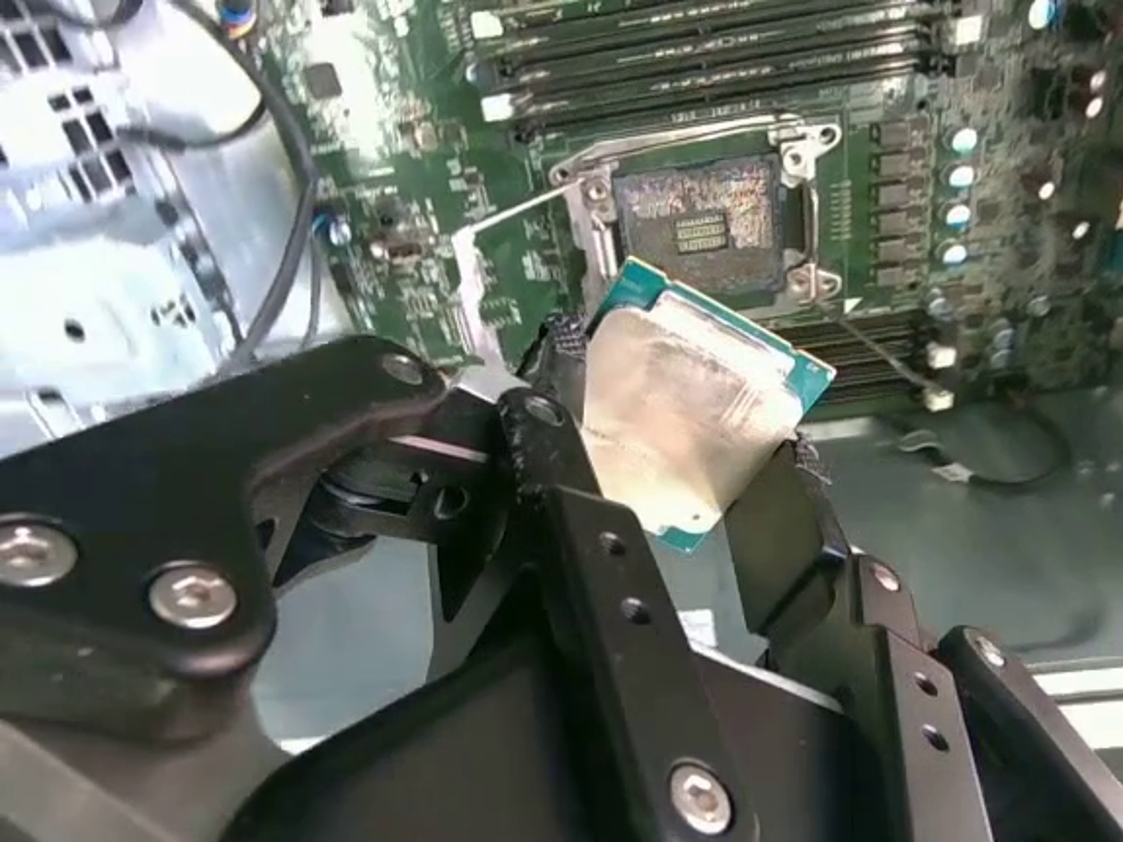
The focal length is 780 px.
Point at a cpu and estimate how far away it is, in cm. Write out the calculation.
Location: (682, 399)
Edge pixels: (584, 359), (762, 461)
Apparent span = sqrt((762 - 584)^2 + (461 - 359)^2) = 205 px
True span ≈ 4.0 cm
Depth = focal length * true span / apparent span = 780 * 4.0 / 205 = 15.2 cm
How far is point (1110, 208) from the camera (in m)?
0.260
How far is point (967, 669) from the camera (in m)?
0.108
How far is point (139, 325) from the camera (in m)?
0.225
